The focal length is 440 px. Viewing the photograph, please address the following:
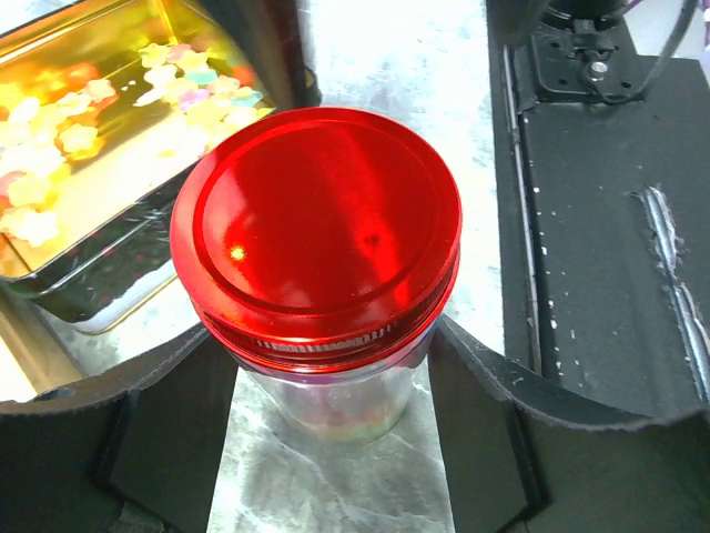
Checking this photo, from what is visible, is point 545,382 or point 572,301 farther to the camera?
point 572,301

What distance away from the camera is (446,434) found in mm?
120

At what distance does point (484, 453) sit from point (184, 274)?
0.07 meters

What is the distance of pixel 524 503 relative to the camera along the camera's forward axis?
68 millimetres

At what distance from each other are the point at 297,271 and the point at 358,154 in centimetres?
3.2

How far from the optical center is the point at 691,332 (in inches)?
7.88

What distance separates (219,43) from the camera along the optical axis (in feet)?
0.92

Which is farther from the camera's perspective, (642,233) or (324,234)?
(642,233)

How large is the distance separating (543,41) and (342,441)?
0.974ft

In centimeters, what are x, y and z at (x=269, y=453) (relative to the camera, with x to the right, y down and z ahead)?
(-3.6, 7.8, 18.3)

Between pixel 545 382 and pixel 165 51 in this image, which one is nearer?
pixel 545 382

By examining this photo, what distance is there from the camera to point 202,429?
0.360 feet

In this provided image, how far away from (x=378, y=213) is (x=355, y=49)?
0.28 meters

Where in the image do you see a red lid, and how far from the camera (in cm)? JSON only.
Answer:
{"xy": [322, 222], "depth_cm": 8.9}

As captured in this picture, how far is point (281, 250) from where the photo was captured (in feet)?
0.28

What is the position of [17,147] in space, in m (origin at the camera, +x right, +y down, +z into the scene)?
(-0.203, -0.074, 0.259)

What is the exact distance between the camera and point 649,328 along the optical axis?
8.04 inches

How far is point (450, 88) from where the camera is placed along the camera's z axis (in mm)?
296

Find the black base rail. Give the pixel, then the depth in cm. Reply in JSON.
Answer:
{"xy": [599, 278], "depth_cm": 21.9}
